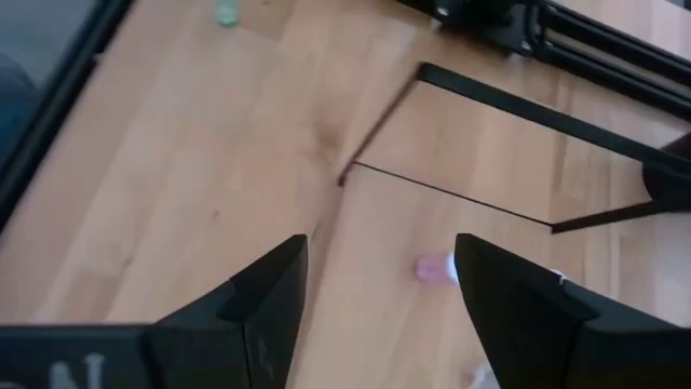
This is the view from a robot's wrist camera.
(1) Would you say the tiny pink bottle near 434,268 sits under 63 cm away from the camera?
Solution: yes
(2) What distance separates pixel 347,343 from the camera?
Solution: 26.2 cm
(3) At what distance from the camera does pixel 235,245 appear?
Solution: 30.4 cm
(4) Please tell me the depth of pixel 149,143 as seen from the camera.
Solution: 30.9 cm
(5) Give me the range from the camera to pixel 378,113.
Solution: 36.7 cm
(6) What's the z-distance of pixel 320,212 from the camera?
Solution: 32.8 cm
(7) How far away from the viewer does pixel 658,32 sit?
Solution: 49.7 cm
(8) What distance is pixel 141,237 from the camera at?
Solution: 28.9 cm
